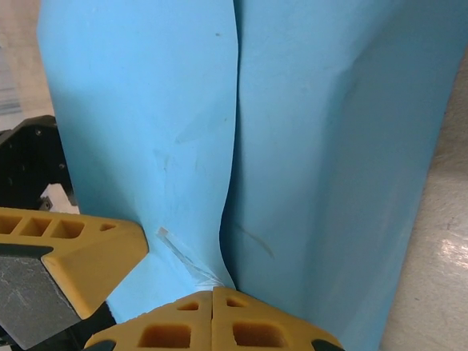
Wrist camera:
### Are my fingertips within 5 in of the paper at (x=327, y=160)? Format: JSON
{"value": true}

